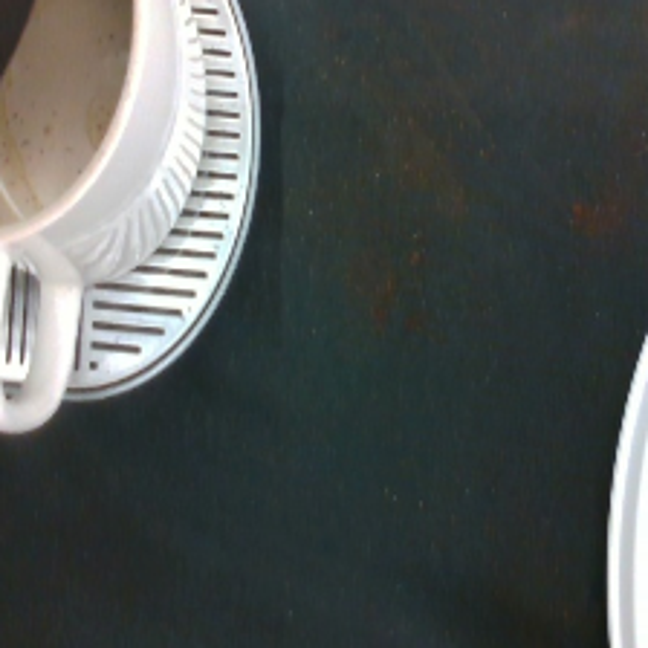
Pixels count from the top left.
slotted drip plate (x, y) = (x=183, y=276)
